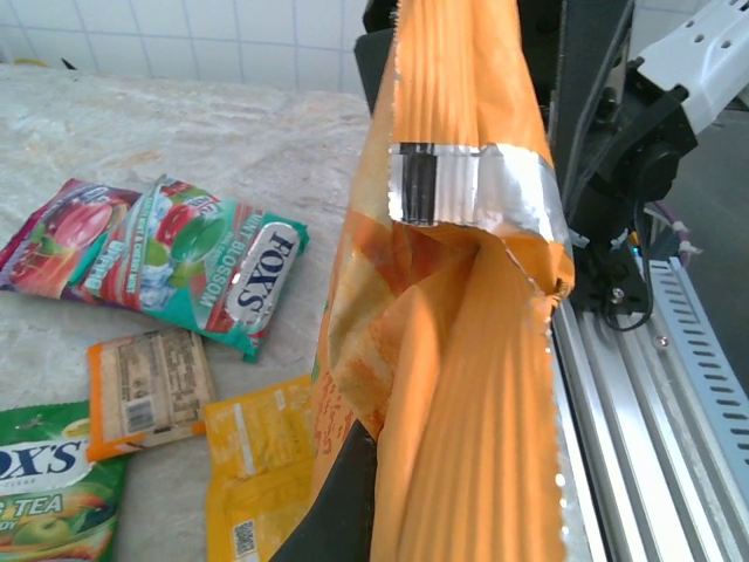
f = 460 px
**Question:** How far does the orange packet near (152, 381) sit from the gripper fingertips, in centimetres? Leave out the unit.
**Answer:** 26.4

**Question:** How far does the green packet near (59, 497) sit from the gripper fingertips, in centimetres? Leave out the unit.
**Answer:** 25.7

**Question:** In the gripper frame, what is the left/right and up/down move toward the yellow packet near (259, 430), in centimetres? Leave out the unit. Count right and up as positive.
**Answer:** [-7.1, -13.5]

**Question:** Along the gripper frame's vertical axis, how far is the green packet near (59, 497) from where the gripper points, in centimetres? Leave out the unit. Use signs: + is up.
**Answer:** -15.2

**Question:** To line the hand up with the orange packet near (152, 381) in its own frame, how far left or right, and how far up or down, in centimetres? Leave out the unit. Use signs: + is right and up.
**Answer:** [-15.2, -12.8]

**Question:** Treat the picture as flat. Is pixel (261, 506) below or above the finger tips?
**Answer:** below

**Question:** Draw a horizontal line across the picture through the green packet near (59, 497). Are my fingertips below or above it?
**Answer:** above

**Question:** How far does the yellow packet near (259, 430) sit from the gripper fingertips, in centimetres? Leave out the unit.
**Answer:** 20.5

